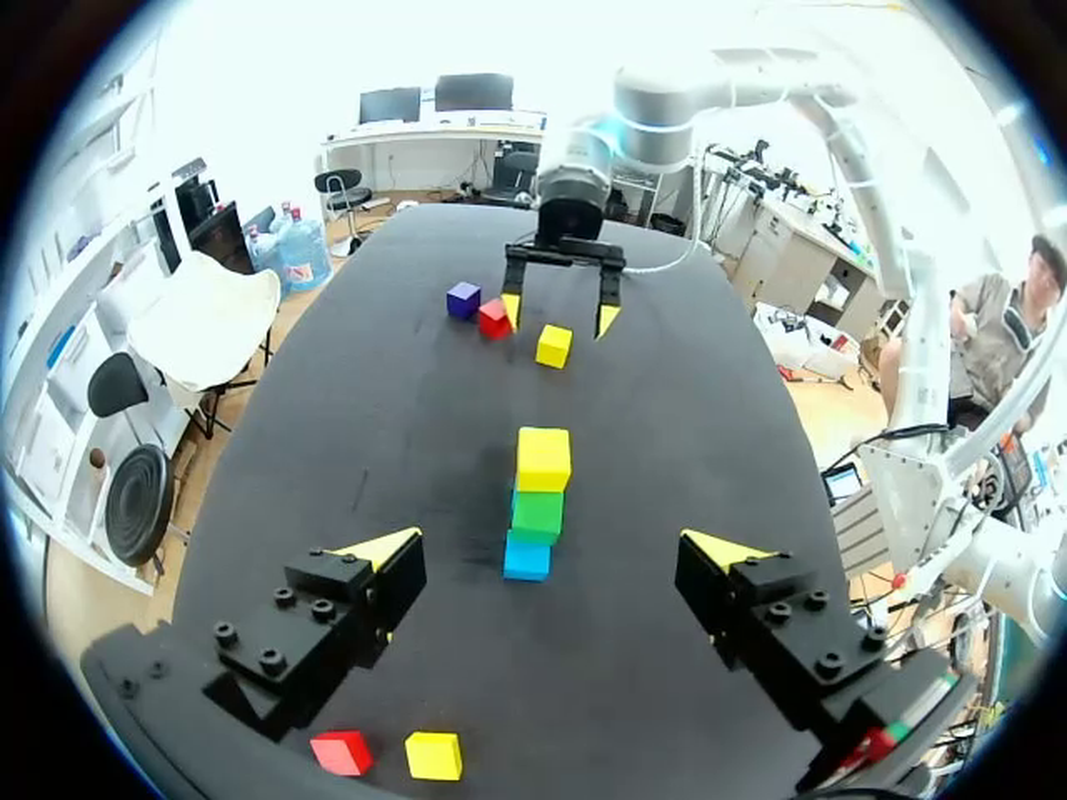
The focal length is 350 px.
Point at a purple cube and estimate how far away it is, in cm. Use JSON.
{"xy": [464, 295], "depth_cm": 38.9}
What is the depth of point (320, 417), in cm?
29.8
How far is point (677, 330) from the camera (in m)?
0.46
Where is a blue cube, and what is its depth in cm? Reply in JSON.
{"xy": [527, 562], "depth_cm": 22.1}
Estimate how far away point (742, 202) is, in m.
1.78
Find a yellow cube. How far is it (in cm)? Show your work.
Position in the image: (542, 445)
Endpoints: (544, 429), (544, 490)
Size in the image = 490 - 429 = 61 px
Actual size ~ 3.8 cm
Distance = focal length * actual size / size in the image = 350 * 3.8 / 61 = 21.8 cm
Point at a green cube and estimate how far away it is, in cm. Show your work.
Position in the image: (539, 509)
Endpoints: (512, 518), (562, 518)
Size in the image = 562 - 512 = 50 px
Actual size ~ 3.1 cm
Distance = focal length * actual size / size in the image = 350 * 3.1 / 50 = 21.7 cm
